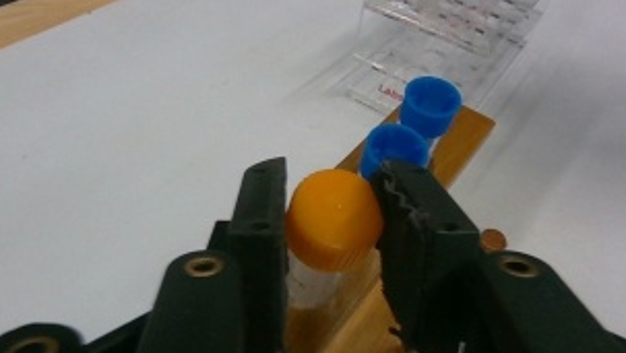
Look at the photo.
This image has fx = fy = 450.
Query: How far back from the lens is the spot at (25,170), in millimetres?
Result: 252
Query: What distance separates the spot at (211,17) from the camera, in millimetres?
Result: 376
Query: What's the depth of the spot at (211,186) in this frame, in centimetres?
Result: 25.7
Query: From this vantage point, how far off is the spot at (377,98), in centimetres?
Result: 31.7
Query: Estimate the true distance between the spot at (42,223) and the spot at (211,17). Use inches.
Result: 8.8
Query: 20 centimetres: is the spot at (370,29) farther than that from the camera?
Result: yes
